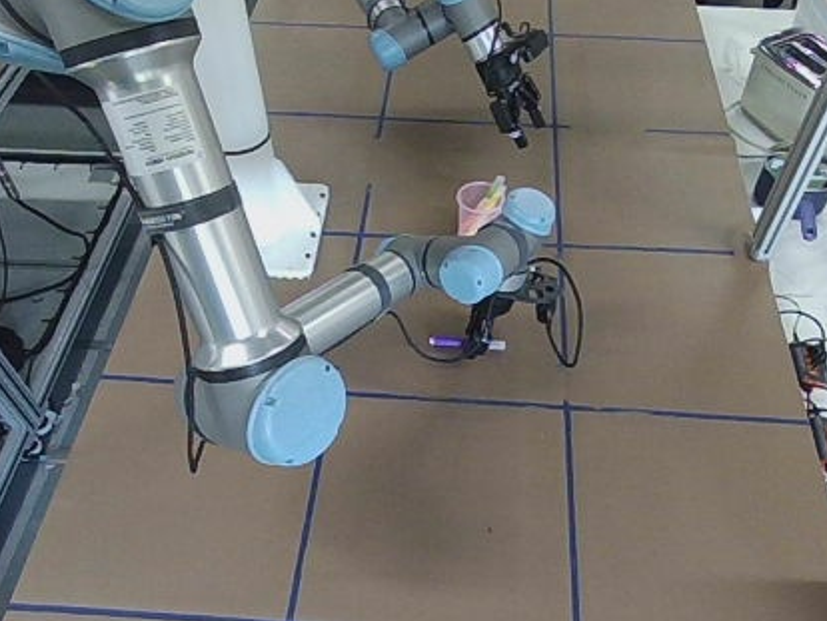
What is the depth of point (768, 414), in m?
1.228
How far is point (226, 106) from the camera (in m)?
1.206
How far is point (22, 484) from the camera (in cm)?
210.5
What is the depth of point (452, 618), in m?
1.028
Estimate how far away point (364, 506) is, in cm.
112.9
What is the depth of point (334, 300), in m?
0.968
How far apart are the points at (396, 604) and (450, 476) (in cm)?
22.3
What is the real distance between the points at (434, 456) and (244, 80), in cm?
67.7
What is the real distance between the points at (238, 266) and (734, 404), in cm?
89.1
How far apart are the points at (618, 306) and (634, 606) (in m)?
0.583
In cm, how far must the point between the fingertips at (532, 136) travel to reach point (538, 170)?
16.7
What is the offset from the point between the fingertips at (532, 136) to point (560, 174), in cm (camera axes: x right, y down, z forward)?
8.2, 2.3, 15.3
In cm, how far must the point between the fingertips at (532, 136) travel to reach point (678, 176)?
36.7
